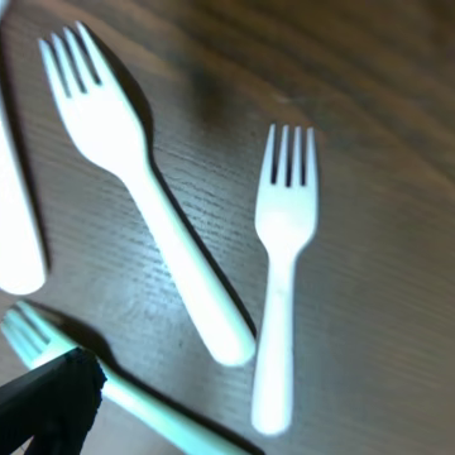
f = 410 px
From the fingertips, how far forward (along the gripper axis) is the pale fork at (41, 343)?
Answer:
Roughly 7.2 centimeters ahead of the tips.
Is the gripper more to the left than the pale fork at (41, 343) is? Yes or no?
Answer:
no
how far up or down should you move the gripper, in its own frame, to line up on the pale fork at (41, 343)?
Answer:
Shift 5.6 centimeters down.
